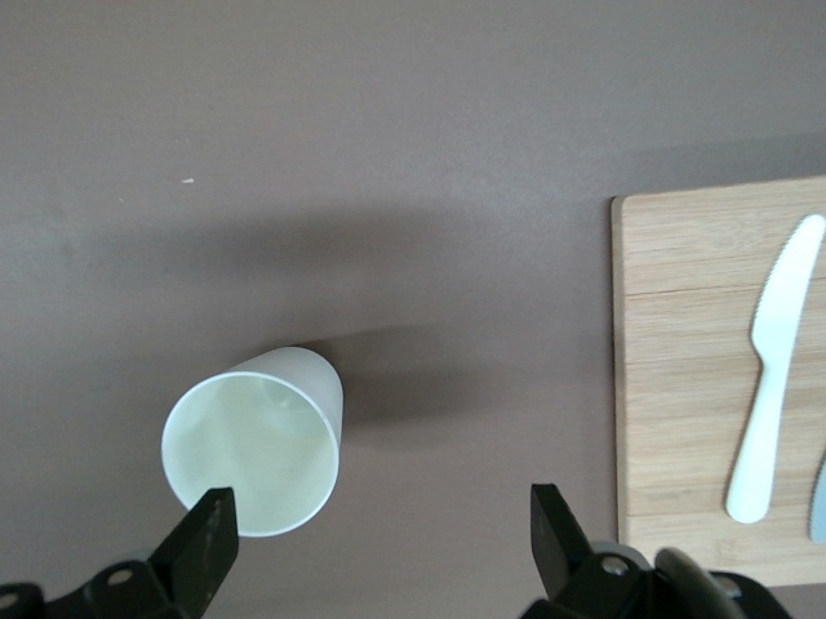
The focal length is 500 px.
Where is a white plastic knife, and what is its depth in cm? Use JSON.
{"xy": [768, 374], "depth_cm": 26.5}
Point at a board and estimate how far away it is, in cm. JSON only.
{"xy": [710, 388], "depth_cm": 26.9}
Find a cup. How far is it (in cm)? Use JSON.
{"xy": [260, 451], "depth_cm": 26.2}
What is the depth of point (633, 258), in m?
0.26
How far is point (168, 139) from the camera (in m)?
0.26
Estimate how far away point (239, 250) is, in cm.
27.1
